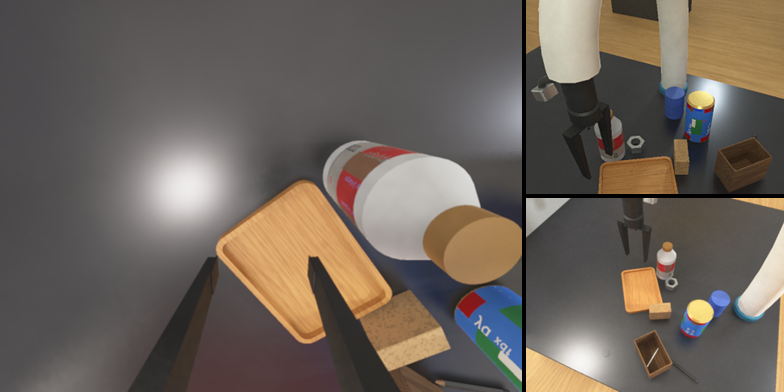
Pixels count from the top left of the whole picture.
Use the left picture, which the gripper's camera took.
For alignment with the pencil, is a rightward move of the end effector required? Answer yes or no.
Yes.
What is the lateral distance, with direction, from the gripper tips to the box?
Estimate: 0.137 m right.
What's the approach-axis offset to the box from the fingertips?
0.041 m.
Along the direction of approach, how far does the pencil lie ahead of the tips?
0.077 m from the fingertips.
